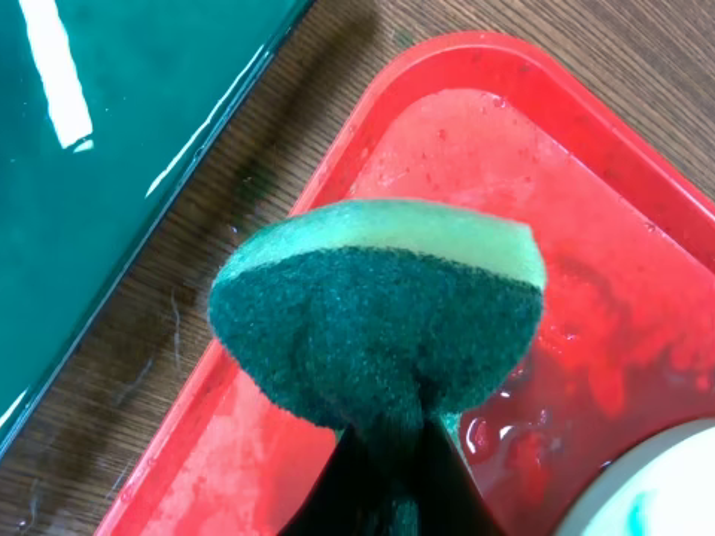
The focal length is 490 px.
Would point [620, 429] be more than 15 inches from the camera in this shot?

no

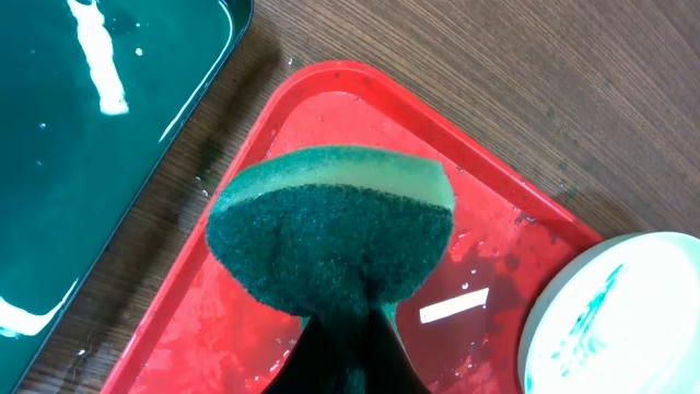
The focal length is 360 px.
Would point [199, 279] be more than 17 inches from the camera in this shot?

no

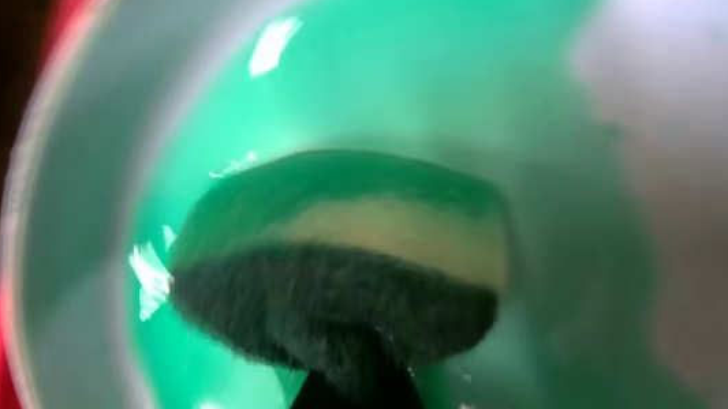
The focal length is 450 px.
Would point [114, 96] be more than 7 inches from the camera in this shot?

no

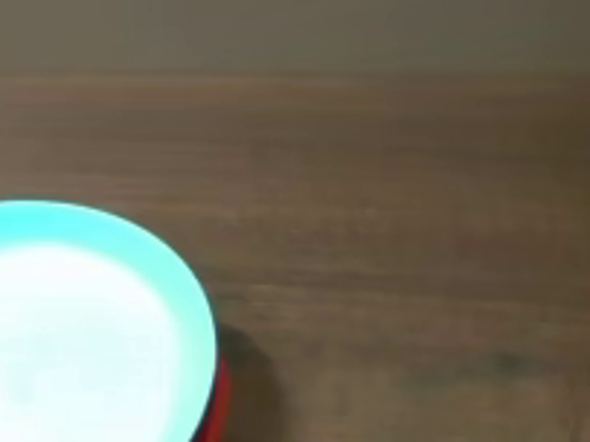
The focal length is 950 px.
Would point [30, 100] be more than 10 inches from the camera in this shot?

yes

